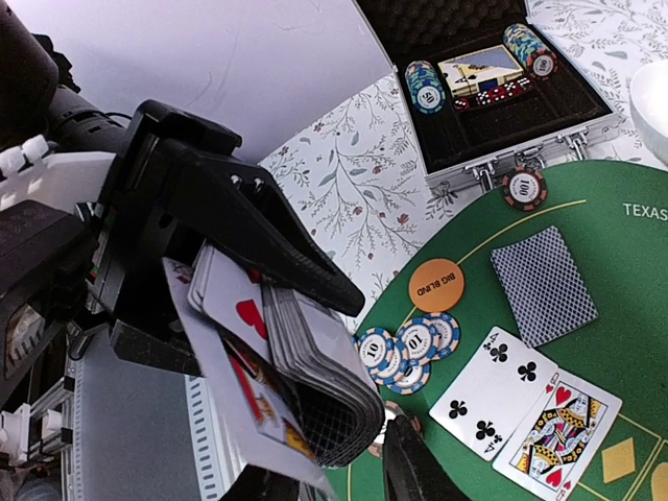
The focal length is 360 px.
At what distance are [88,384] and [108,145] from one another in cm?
61.9

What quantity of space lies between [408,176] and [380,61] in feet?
0.891

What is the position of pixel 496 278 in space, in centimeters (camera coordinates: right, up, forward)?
(13.0, -2.4, 26.8)

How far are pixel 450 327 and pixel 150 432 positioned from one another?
0.395 metres

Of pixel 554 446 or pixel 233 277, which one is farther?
pixel 554 446

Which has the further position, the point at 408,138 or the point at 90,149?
the point at 408,138

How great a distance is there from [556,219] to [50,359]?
3.736 m

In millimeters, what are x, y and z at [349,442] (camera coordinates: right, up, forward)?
(4, -56, 93)

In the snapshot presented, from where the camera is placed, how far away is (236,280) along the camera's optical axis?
107 millimetres

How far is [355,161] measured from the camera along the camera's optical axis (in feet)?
1.398

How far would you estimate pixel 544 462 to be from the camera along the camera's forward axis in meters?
0.181

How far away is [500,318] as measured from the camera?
0.251 m

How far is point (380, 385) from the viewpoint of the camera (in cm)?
27.4

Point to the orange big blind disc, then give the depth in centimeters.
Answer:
[435, 283], 29.2 centimeters

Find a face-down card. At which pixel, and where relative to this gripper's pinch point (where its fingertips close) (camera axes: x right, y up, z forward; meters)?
(543,283), offset (0.160, 0.025, 0.151)

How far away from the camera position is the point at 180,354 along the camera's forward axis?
0.116m

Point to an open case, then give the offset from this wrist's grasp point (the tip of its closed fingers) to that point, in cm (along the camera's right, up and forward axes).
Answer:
(492,84), offset (17.5, 23.8, 25.4)

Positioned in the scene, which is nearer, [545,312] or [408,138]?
[545,312]

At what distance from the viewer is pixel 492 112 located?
0.346 m

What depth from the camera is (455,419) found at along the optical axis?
0.230 metres
